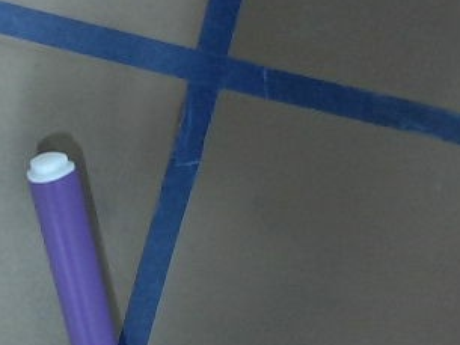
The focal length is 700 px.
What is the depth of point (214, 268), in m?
0.237
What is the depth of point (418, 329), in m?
0.245
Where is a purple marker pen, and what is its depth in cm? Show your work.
Location: (55, 180)
Edges: (66, 327), (110, 316)
Apparent size = √((110 − 66)² + (327 − 316)²) = 45 px
Real size ≈ 1.5 cm
Distance from the camera = focal length × real size / apparent size = 700 × 1.5 / 45 = 23.3 cm
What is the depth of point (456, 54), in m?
0.219
